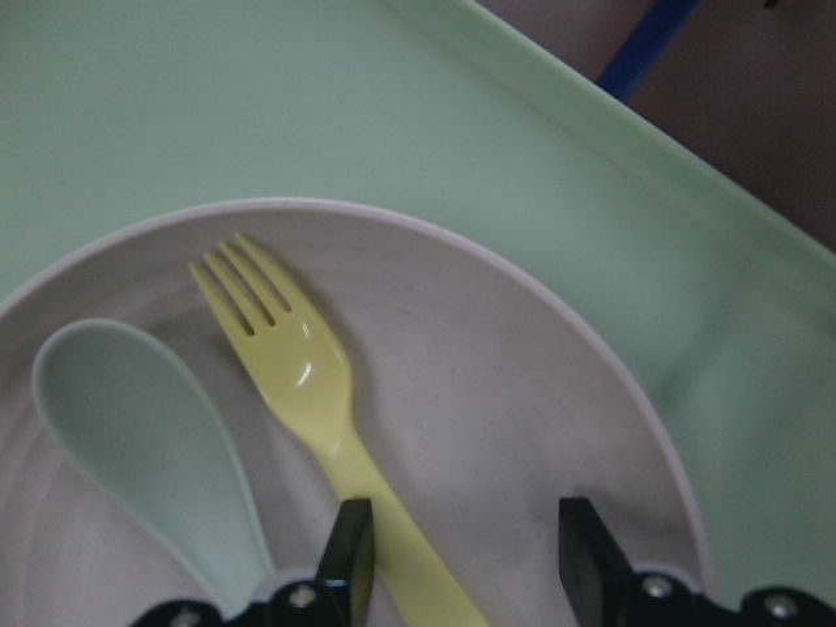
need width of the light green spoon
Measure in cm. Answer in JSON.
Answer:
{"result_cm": 3.6}
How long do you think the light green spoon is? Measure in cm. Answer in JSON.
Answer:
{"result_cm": 7.7}
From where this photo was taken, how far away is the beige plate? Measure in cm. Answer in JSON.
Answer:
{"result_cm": 15.9}
